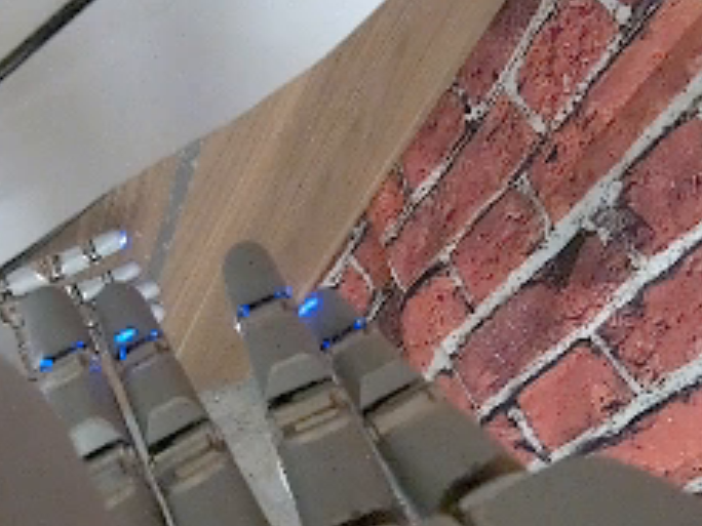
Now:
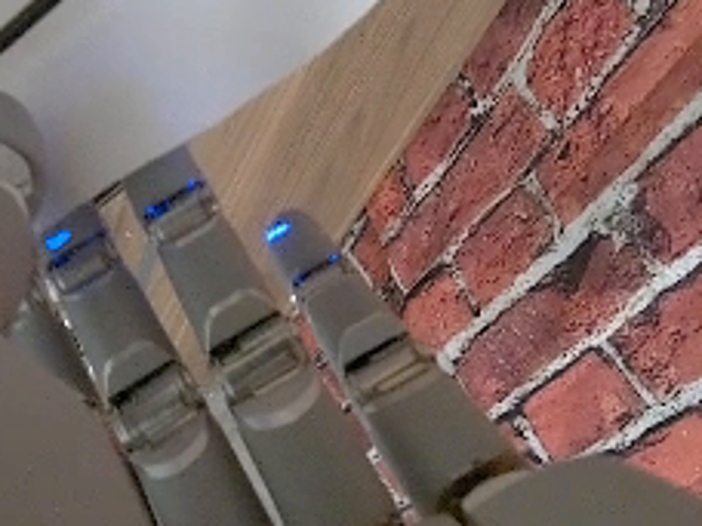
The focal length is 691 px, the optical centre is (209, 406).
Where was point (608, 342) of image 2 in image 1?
[596, 334]
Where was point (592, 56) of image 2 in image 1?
[578, 63]
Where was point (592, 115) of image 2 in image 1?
[578, 118]
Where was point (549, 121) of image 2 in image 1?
[538, 125]
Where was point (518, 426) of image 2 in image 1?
[513, 416]
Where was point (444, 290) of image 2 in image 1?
[442, 288]
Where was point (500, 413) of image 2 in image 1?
[496, 405]
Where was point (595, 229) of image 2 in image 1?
[583, 226]
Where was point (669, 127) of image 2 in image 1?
[650, 128]
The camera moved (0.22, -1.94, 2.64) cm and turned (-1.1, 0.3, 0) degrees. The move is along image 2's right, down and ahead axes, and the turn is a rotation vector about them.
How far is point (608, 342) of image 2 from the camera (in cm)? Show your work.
Match in image 1: (596, 334)
Lens distortion: small
Corrected for the turn = (596, 334) rotated by (1.1, -0.3, 0) degrees = (592, 321)
Parallax in y = 321 − 342 = -21 px
Pixels from centre = 321 − 406 = -85 px
Depth = (focal length × move down − pixels from centre × move ahead) / parallax = (691 × (-1.94) − (-85) × 2.64) / (-21) = (-1340.54 − (-224.4)) / (-21) = -1116.14 / (-21) = 53.1 cm
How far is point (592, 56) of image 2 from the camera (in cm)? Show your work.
Match in image 1: (578, 63)
Lens distortion: small, but non-square pixels can throw off triangulation
Estimated depth ≈ 50.6 cm
